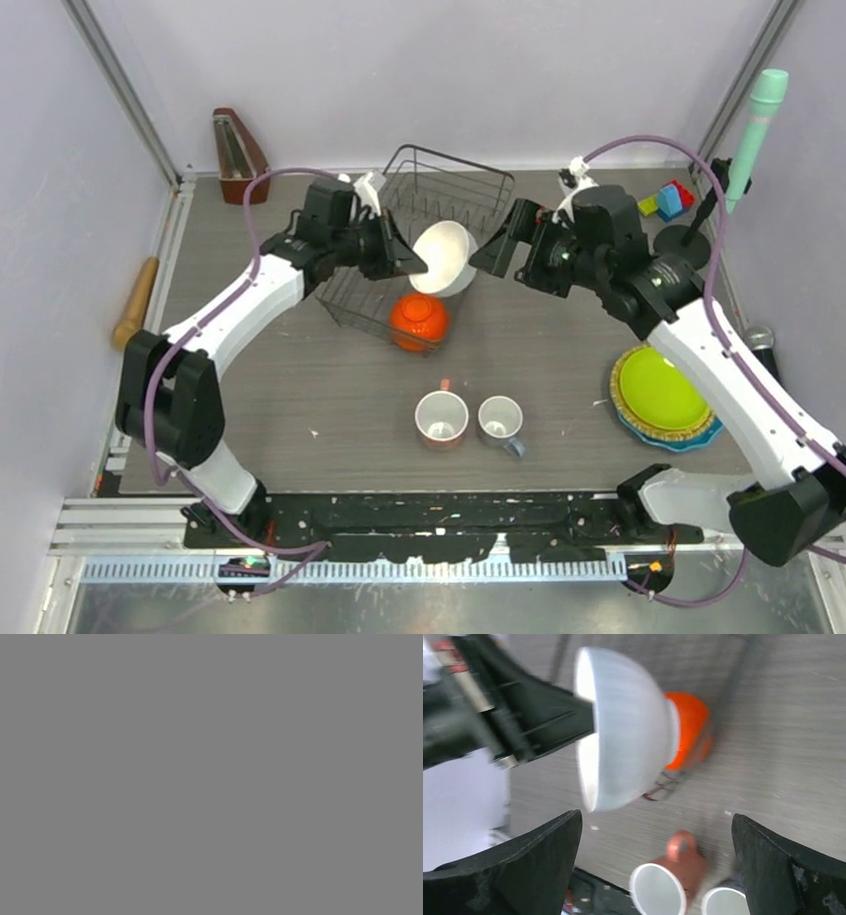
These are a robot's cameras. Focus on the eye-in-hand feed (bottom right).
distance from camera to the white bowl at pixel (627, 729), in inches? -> About 6.8 inches
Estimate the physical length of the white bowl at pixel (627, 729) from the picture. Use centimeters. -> About 10.2 centimeters
